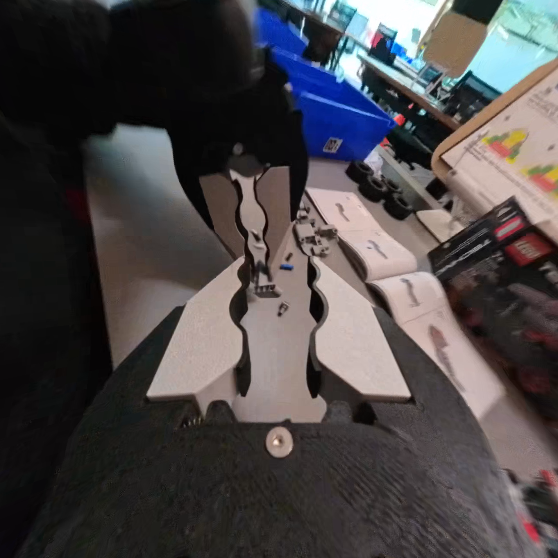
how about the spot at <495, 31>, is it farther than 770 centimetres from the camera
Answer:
No.
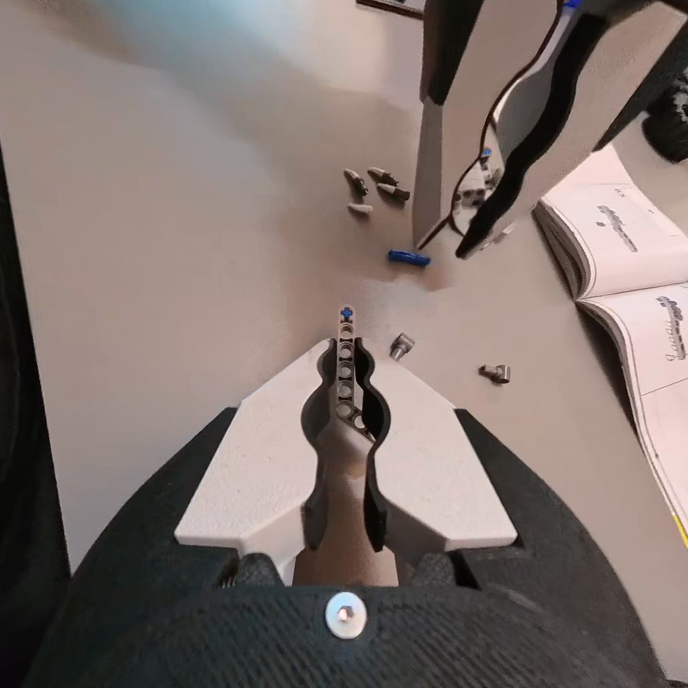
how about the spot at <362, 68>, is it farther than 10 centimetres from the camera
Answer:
Yes.
